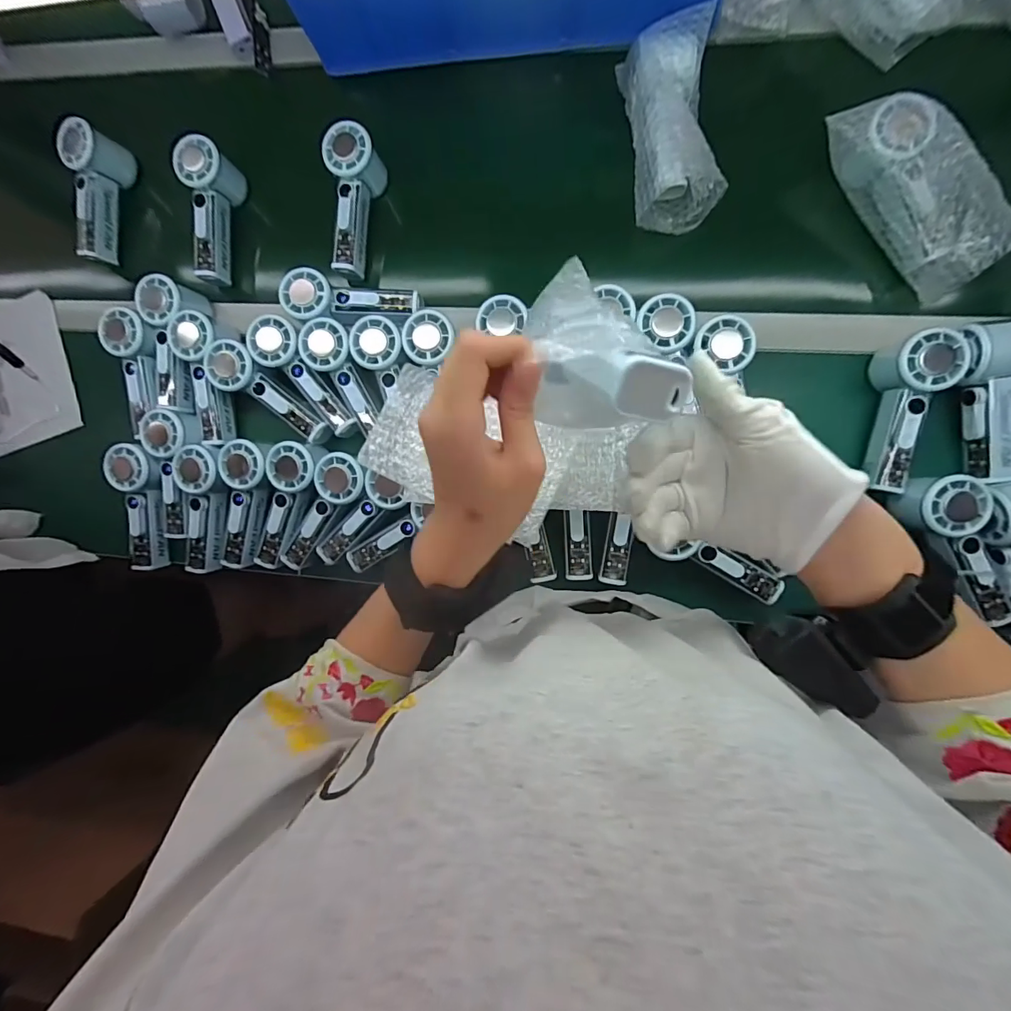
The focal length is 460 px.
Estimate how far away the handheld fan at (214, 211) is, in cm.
57.1
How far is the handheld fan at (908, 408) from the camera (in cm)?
46.2
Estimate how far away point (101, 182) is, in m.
0.563
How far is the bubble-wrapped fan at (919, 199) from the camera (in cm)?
45.2
